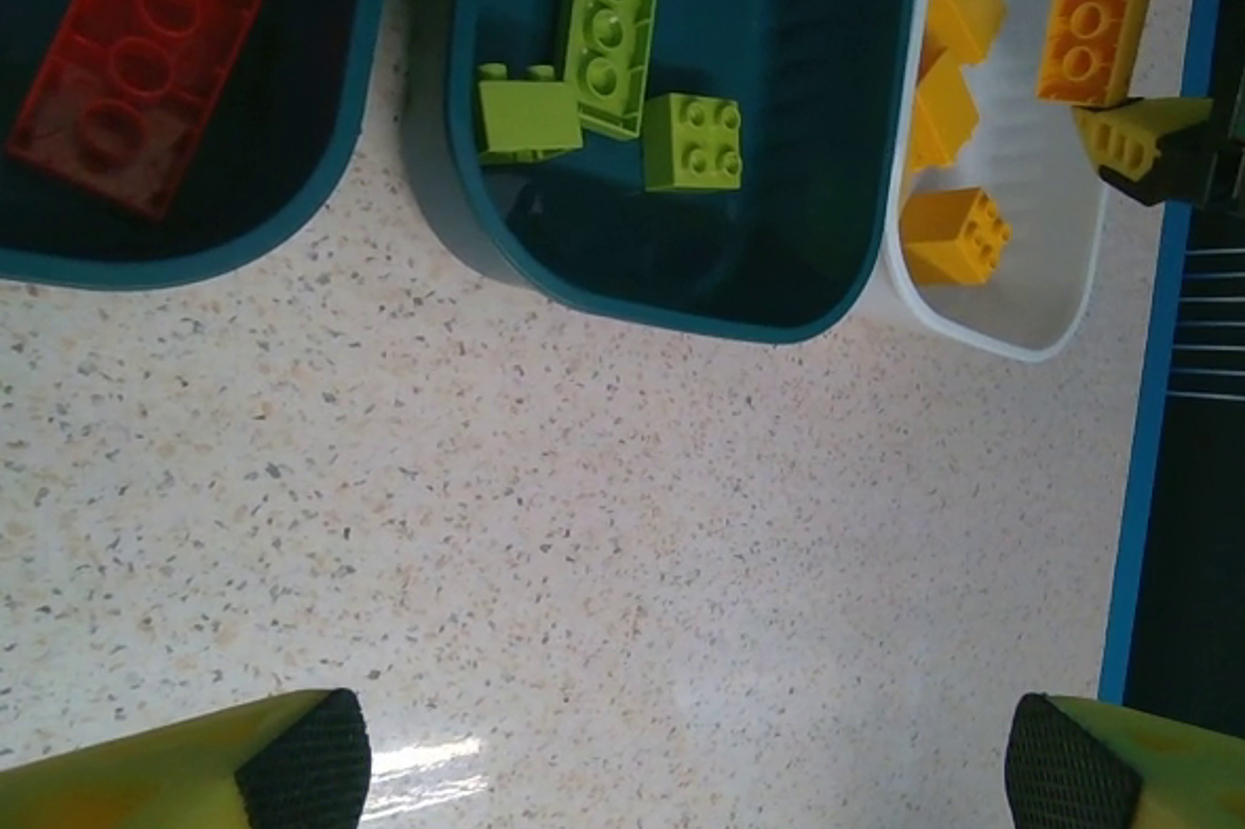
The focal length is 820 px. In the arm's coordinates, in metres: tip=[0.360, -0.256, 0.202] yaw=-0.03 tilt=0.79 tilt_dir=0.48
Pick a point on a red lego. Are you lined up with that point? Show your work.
Red lego: at (129, 85)
Spot straight below the gripper: (262, 493)
Gap right in the image: about -0.029 m
Gap up in the image: about 0.103 m
Image right, in the arm's axes = (cos(yaw), sin(yaw)) = (cos(-0.03), sin(-0.03)) = (1.000, -0.030)
Image up, in the arm's axes = (-sin(yaw), cos(yaw)) = (0.030, 1.000)
Move = gap right * image right + gap up * image up = -0.029 * (1.000, -0.030) + 0.103 * (0.030, 1.000) = (-0.026, 0.104) m
New position = tip + move = (0.360, -0.256) + (-0.026, 0.104) = (0.334, -0.152) m
Length of the move = sqrt((-0.026)^2 + 0.104^2) = 0.107 m
Lined up (within 0.02 m)? 0.107 >= 0.02, so no
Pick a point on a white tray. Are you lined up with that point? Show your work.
White tray: at (1024, 155)
Spot straight below the gripper: (262, 493)
Gap right in the image: about 0.361 m
Gap up in the image: about 0.139 m
Image right, in the arm's axes = (cos(yaw), sin(yaw)) = (cos(-0.03), sin(-0.03)) = (1.000, -0.030)
Image up, in the arm's axes = (-sin(yaw), cos(yaw)) = (0.030, 1.000)
Move = gap right * image right + gap up * image up = 0.361 * (1.000, -0.030) + 0.139 * (0.030, 1.000) = (0.365, 0.128) m
New position = tip + move = (0.360, -0.256) + (0.365, 0.128) = (0.725, -0.128) m
Length of the move = sqrt(0.365^2 + 0.128^2) = 0.387 m
Lined up (within 0.02 m)? 0.387 >= 0.02, so no
